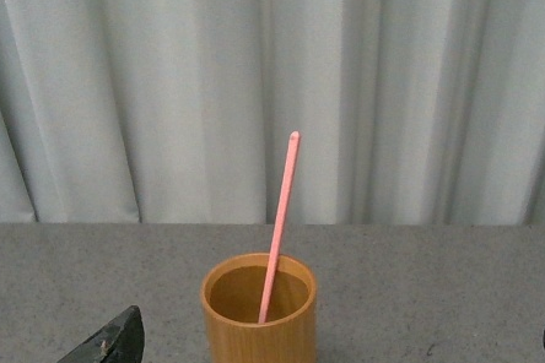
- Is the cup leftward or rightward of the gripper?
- left
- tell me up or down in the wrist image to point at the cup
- down
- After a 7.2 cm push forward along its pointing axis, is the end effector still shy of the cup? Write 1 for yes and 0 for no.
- 1
